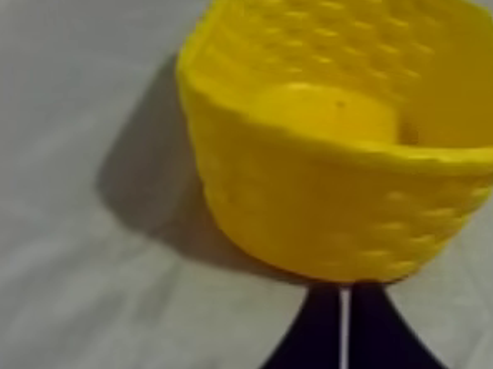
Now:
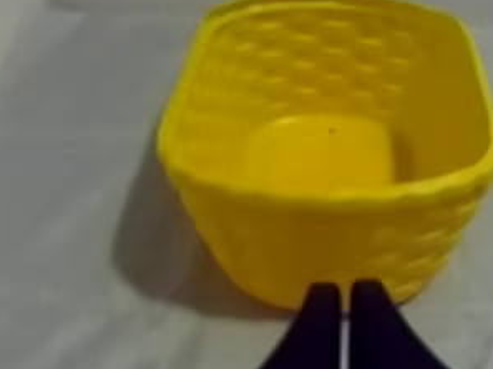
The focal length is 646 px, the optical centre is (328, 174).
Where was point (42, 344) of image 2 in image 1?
[6, 256]
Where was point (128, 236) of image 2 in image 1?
[117, 165]
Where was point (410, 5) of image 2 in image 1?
out of view
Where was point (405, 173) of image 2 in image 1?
hidden
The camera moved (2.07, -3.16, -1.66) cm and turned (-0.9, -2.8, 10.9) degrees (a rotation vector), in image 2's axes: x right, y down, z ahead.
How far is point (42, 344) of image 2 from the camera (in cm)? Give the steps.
In image 1: (6, 256)
Lens distortion: too large to triangulate
Depth by eye ≈ 36.2 cm
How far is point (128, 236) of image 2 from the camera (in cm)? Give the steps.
In image 1: (117, 165)
Lens distortion: too large to triangulate
Depth by eye ≈ 43.7 cm
